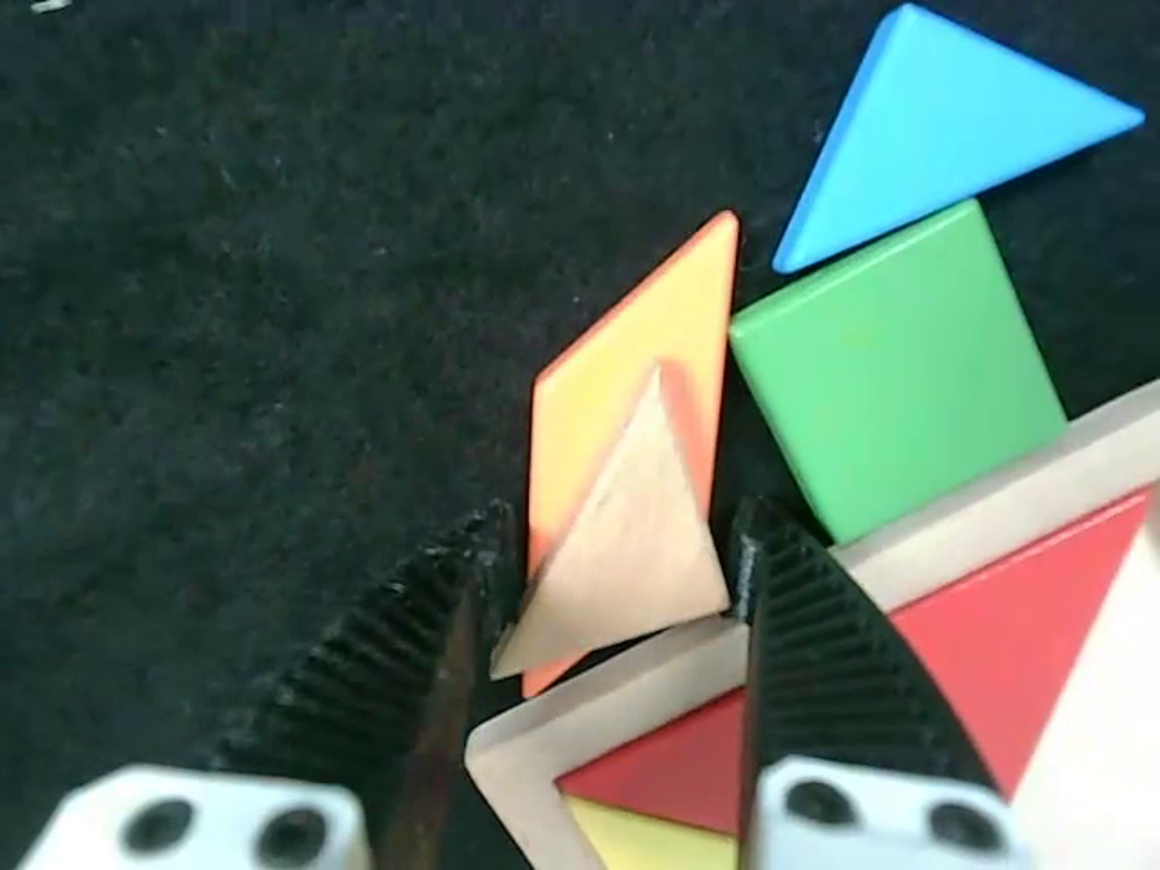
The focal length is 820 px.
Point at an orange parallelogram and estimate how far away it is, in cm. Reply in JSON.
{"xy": [635, 334], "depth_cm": 10.9}
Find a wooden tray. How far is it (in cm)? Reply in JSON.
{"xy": [546, 727], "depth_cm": 12.8}
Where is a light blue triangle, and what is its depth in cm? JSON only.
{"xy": [943, 118], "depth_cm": 10.4}
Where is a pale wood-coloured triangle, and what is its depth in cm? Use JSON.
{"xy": [626, 546], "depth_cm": 11.1}
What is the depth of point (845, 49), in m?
0.113
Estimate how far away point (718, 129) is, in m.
0.117
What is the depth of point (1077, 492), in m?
0.116
